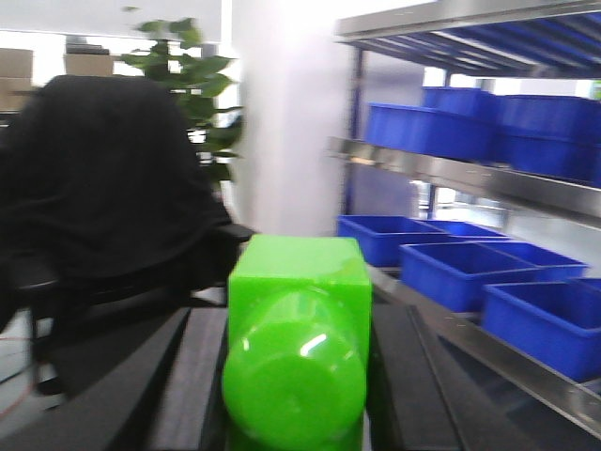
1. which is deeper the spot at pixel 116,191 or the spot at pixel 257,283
The spot at pixel 116,191
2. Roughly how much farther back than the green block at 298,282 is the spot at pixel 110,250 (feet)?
4.3 ft
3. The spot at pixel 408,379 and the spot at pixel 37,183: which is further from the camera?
The spot at pixel 37,183
